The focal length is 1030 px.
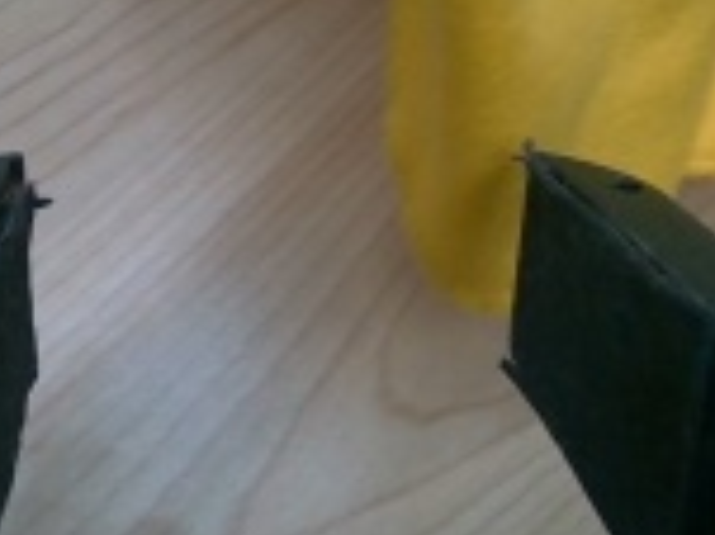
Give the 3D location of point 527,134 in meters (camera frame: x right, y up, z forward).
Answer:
(0.019, 0.015, 0.121)

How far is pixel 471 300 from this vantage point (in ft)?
0.466

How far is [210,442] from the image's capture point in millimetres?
136

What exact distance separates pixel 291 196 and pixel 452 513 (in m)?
0.049

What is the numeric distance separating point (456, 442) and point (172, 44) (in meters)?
0.074

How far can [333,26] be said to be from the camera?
0.168 metres

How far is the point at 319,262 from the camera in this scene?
150 mm

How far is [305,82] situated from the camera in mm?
162

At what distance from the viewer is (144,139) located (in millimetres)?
152

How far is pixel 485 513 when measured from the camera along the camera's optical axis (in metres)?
0.140

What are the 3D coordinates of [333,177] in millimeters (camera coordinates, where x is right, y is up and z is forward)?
(-4, 14, 156)

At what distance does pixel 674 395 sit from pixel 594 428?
0.044ft

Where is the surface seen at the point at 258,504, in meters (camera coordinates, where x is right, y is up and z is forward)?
(-0.013, -0.030, 0.135)

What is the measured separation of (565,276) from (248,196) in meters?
0.067

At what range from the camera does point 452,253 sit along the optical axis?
0.126 m

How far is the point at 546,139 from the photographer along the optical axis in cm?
11.9
